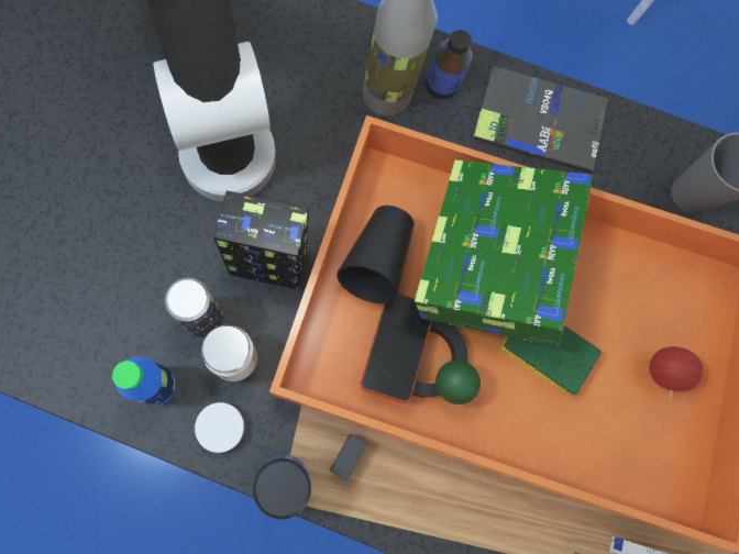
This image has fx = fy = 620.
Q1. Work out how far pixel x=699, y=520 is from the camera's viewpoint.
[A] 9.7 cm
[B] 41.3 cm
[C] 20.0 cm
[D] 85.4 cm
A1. D

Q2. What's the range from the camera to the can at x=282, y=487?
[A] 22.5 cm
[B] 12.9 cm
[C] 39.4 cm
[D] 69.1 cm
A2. D

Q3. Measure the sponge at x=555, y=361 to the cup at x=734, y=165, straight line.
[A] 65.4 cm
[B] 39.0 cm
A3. B

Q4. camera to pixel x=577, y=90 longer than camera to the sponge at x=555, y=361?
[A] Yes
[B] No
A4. A

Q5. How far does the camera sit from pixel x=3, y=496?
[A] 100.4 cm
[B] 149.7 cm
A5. B

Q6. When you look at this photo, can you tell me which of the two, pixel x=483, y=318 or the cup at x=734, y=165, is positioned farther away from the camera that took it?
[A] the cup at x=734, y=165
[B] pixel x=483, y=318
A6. A

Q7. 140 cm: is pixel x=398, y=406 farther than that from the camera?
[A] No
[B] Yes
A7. A

